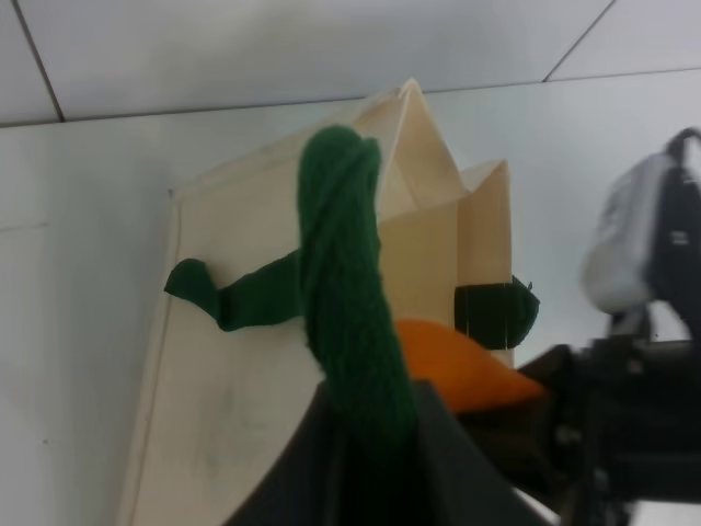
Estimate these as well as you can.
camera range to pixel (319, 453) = 9 cm
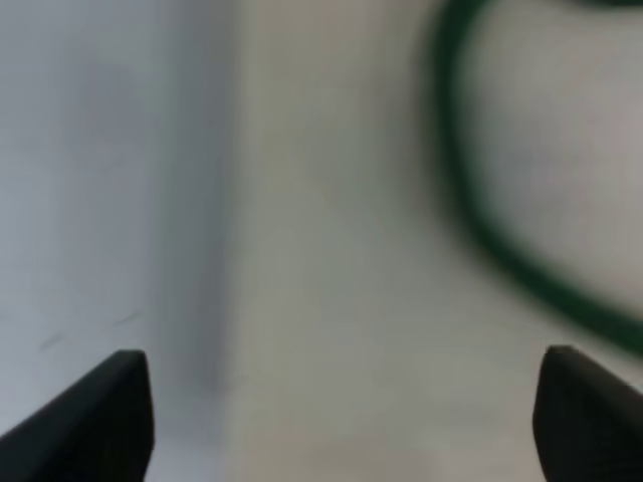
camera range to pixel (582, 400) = 10 cm
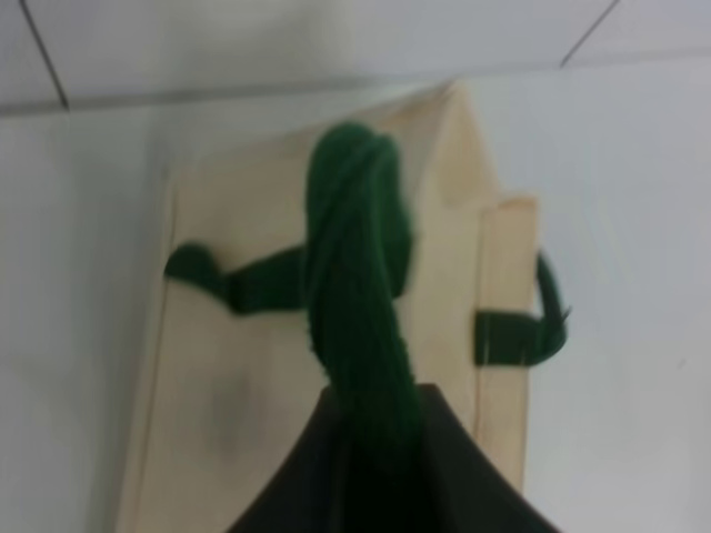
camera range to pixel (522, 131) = 54 cm
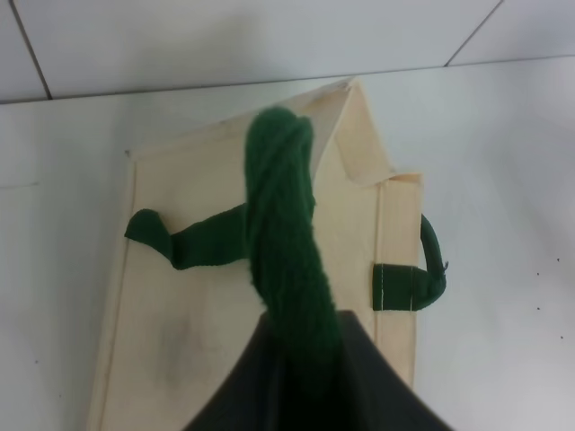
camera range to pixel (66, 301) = 44 cm
